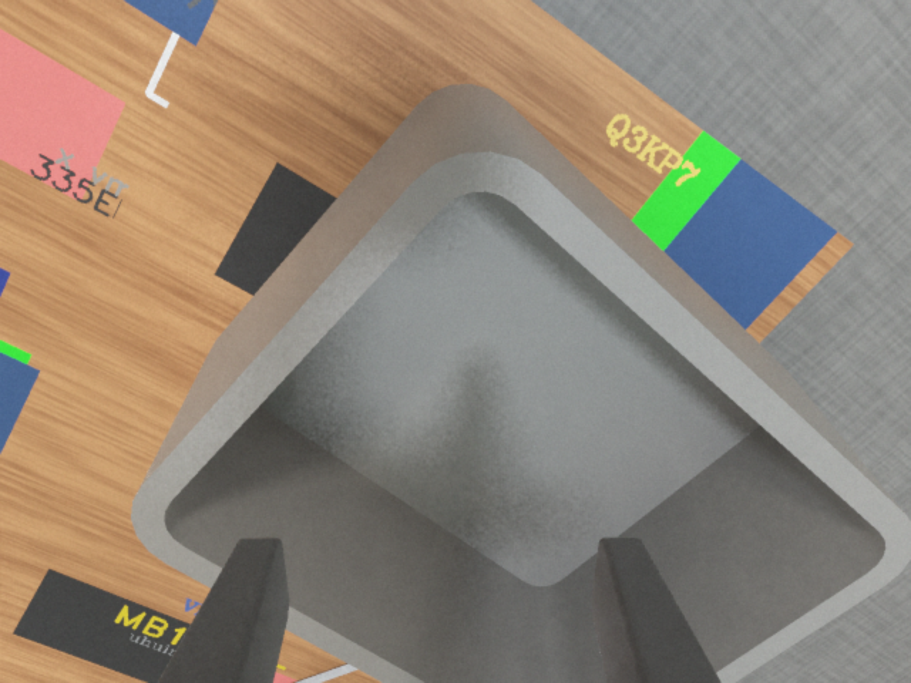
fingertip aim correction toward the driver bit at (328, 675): 0.05 metres to the left and 0.17 metres down
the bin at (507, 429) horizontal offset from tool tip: 0.02 metres to the right
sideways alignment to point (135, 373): 0.09 metres to the left
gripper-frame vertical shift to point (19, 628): 0.15 metres down
